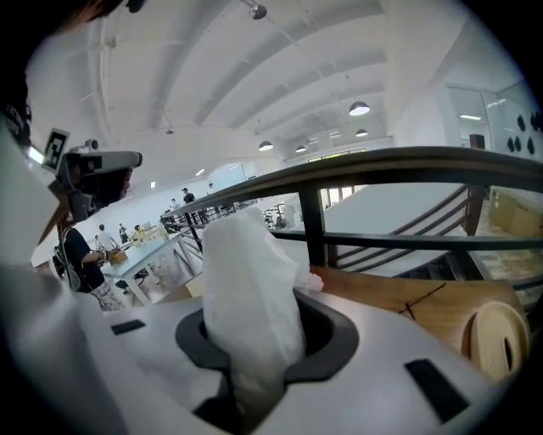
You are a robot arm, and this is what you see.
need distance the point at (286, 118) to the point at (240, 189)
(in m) 5.562 meters
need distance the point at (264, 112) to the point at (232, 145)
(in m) 1.793 meters
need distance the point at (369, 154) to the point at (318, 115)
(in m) 6.116 meters
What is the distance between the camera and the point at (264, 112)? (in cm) 375.2 centimeters
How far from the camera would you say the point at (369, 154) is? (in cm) 22.6 centimeters
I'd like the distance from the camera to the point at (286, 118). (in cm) 429.8 centimeters
